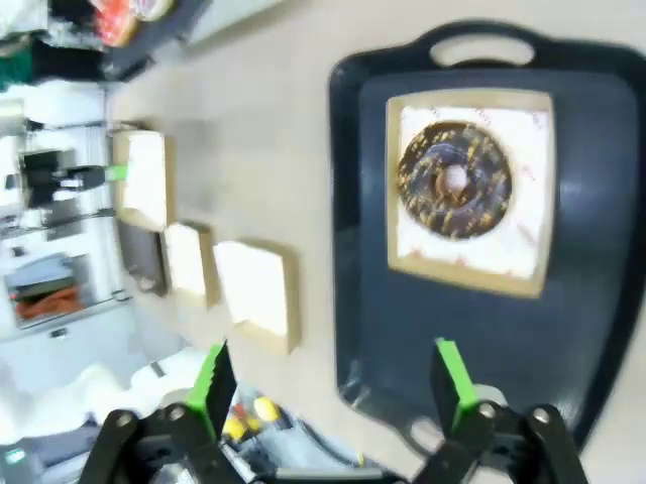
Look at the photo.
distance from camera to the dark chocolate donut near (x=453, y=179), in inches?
10.1in
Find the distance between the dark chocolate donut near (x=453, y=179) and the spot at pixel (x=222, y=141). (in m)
0.350m
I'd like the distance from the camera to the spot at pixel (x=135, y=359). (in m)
3.816m
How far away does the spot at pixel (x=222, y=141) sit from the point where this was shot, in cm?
48.8cm
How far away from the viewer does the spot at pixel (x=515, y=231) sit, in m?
0.243m
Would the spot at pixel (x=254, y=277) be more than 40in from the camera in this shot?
No
